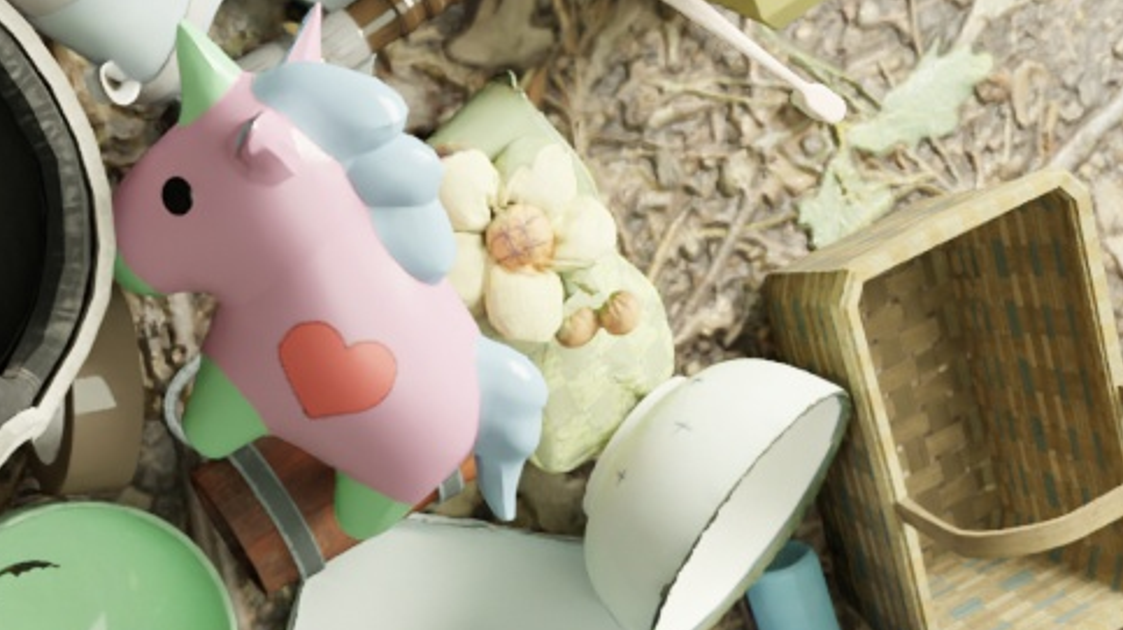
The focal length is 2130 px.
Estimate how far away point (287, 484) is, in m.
0.929
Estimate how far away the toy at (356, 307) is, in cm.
85.6
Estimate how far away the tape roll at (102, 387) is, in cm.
90.7
